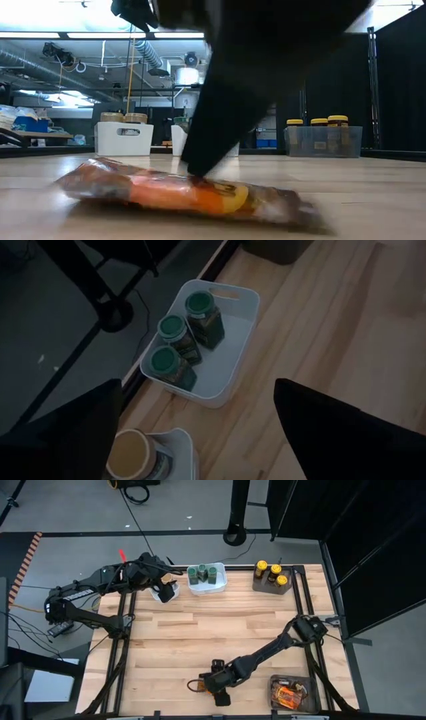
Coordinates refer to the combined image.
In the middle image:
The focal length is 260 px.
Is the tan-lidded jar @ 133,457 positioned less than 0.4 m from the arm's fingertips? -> Yes.
